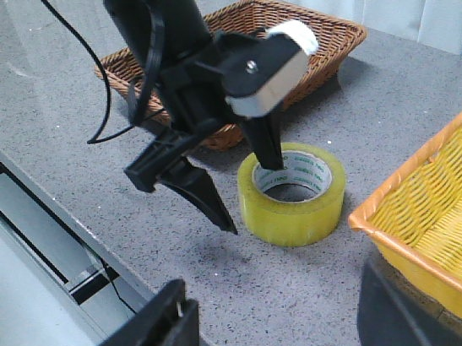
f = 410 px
For horizontal centring in the image, the yellow basket located at (445, 219) has to move to the left.
Moving the yellow-green tape roll over to the yellow basket located at (445, 219) requires a horizontal shift in the frame to the right.
